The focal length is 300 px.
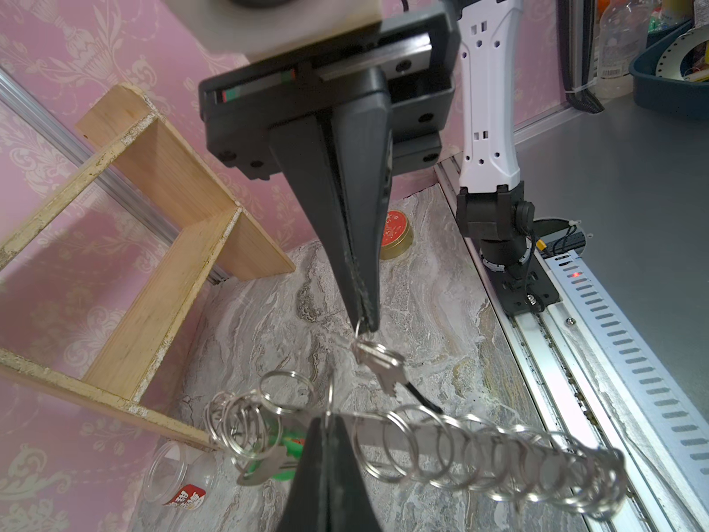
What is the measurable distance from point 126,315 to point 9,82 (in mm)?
510

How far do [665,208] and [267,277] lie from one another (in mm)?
756

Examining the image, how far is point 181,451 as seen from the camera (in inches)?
19.24

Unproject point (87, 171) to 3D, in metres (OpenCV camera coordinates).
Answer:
(-0.370, -0.122, 0.377)

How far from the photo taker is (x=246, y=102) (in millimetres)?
108

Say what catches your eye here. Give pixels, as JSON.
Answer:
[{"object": "key", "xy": [379, 364]}]

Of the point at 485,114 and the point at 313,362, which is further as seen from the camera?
the point at 313,362

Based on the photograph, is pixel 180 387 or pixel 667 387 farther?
pixel 180 387

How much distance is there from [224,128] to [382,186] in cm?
6.3

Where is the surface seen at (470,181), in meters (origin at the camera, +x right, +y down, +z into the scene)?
(0.149, -0.103, 0.403)

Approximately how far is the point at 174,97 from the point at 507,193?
0.660 m

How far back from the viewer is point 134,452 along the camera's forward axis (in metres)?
0.591

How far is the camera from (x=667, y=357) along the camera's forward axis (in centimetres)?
35.7

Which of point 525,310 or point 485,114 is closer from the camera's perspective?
point 485,114

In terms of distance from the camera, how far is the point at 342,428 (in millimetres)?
86

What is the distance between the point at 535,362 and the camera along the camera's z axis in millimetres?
411

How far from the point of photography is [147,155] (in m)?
0.542

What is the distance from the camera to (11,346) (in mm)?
465
